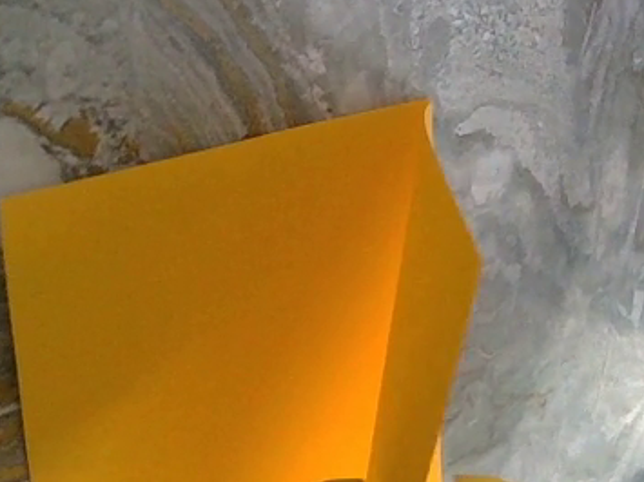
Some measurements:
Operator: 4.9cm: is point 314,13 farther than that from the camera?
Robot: yes
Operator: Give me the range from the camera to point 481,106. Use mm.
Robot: 175
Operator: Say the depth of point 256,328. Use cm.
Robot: 12.1
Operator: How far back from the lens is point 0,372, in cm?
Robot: 9.2
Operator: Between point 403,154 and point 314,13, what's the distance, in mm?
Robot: 34
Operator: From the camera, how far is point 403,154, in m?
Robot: 0.141
